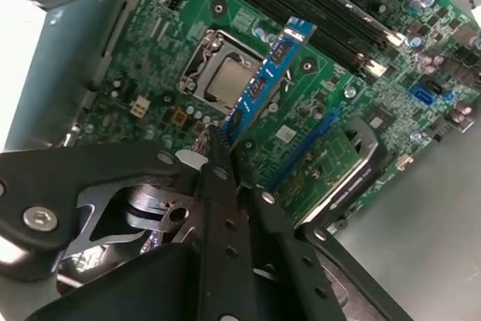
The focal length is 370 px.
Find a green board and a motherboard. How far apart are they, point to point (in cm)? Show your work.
Green board: at (141, 104), depth ≈ 28.3 cm
Motherboard: at (383, 80), depth ≈ 26.5 cm
Difference across the image ≈ 17.8 cm
Depth difference = 28.3 - 26.5 = 1.8 cm
Straight-line distance = √(difference across the image² + depth difference²) = √(17.8² + 1.8²) = 17.9 cm
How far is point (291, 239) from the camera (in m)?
0.103
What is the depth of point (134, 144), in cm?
11.4
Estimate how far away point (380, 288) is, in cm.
10.7
